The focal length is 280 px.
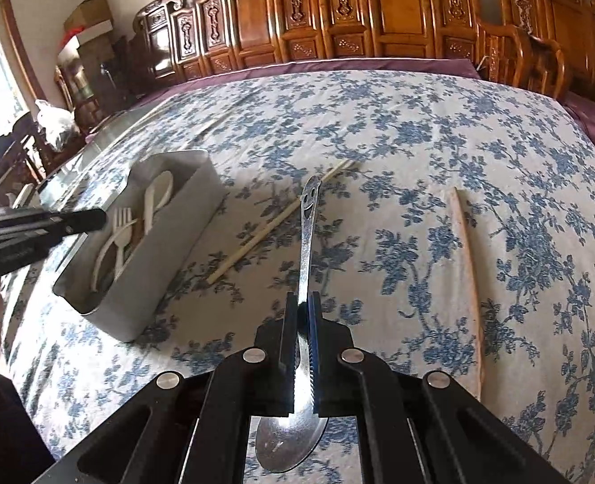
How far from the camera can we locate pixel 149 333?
0.206 meters

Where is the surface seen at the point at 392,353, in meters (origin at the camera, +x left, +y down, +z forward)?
(-0.061, 0.073, 0.161)

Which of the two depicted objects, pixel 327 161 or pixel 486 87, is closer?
pixel 327 161

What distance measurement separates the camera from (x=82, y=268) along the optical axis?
23.9 centimetres

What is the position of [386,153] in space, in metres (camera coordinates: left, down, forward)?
(-0.103, -0.101, 0.294)

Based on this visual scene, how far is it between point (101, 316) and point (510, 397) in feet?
0.975

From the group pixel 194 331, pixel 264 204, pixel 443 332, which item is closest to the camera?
pixel 443 332

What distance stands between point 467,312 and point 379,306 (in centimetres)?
6.6

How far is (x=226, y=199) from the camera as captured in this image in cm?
29.9

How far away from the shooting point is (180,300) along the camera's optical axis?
0.731 ft

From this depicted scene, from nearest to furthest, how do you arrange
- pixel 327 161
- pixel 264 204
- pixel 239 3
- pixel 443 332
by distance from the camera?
1. pixel 443 332
2. pixel 264 204
3. pixel 327 161
4. pixel 239 3

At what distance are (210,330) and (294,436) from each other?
127 millimetres

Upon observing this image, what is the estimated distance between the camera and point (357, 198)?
257mm

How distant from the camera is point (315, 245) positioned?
9.15 inches

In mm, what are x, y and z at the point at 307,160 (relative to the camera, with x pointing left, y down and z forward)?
(-12, -96, 316)

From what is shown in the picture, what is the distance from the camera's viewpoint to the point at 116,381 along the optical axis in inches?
7.03

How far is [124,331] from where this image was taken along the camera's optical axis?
191mm

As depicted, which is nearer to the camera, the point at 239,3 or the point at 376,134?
the point at 376,134

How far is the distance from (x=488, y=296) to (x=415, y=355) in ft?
0.241

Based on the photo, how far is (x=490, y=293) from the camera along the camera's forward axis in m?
0.166

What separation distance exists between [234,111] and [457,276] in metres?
0.474

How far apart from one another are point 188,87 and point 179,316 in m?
1.415

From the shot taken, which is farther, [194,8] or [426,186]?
[194,8]
